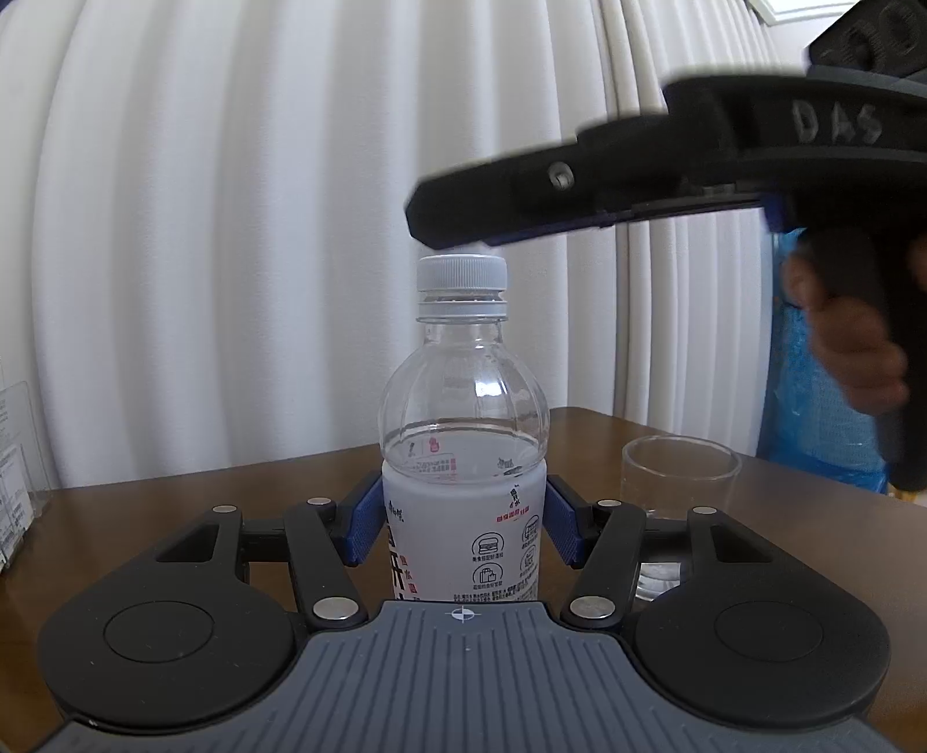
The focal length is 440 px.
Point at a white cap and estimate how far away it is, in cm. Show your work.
Position in the image: (445, 273)
Endpoints: (417, 286), (506, 286)
Span in the image = 506 − 417 = 89 px
Physical span ≈ 2.4 cm
Distance = focal length × physical span / span in the image = 440 × 2.4 / 89 = 11.9 cm
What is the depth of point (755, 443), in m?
1.023
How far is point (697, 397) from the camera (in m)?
0.833
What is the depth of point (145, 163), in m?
0.360
